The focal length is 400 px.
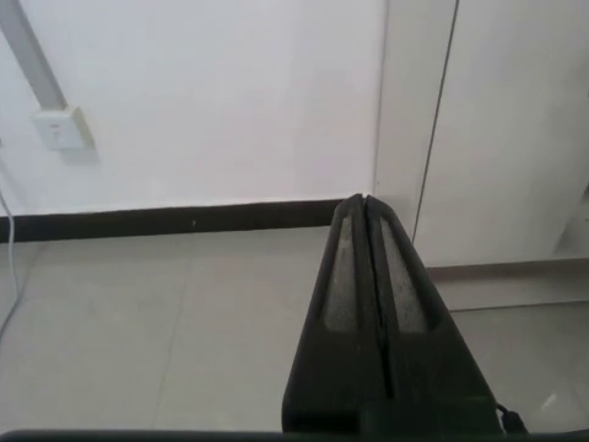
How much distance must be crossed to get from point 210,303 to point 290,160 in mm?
273

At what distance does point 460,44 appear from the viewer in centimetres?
34.5

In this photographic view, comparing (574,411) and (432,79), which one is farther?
(574,411)

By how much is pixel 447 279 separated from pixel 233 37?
1.631 feet

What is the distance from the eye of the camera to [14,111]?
2.064 feet

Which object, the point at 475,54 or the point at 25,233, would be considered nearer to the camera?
the point at 475,54

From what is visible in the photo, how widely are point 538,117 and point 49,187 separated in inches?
29.07

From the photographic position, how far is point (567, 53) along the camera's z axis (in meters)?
0.355

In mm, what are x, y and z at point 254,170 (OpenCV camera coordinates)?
(-67, -88, 698)

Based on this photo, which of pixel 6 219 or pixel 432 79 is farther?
pixel 6 219

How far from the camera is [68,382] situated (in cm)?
59.4

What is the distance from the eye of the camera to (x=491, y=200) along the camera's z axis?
1.538ft

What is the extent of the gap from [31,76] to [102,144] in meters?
0.125

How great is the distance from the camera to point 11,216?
28.83 inches

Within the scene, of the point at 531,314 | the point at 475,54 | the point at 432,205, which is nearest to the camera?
the point at 475,54

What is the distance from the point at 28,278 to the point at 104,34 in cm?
43.2

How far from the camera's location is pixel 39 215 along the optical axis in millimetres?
738

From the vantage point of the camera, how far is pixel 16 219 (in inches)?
29.27

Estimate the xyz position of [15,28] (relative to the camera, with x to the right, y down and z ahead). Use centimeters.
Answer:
(-35.9, -24.8, 55.1)

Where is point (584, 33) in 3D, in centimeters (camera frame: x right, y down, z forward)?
(26.8, -17.3, 34.4)

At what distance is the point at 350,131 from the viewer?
65.6 cm

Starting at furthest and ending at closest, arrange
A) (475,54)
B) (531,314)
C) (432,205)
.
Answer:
(531,314) > (432,205) > (475,54)

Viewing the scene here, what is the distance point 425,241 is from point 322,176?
256 mm
